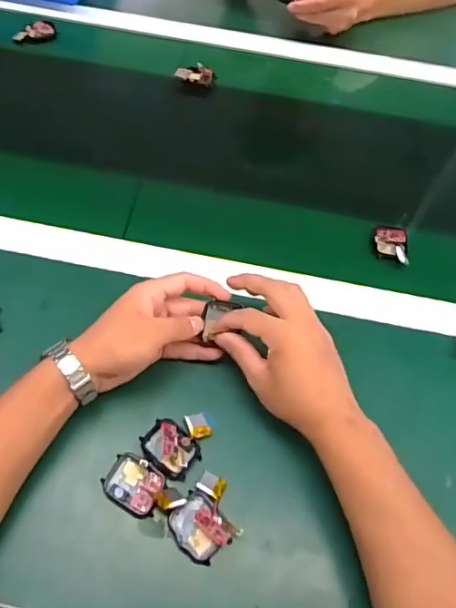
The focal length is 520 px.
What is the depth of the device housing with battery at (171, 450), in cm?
44.2
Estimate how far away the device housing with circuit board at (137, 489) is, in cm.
42.2
